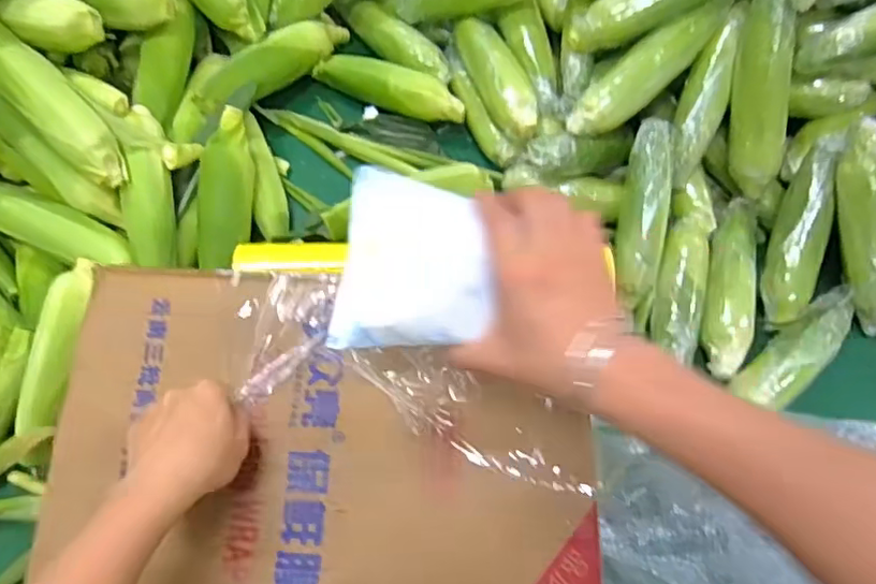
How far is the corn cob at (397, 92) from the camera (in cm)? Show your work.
Endpoints: (316, 66), (464, 110)
Real size ≈ 20.5 cm
Size in the image = sqrt((464 - 316)^2 + (110 - 66)^2) = 154 px
Focal length ≈ 620 px
Depth = focal length * real size / size in the image = 620 * 20.5 / 154 = 82.5 cm
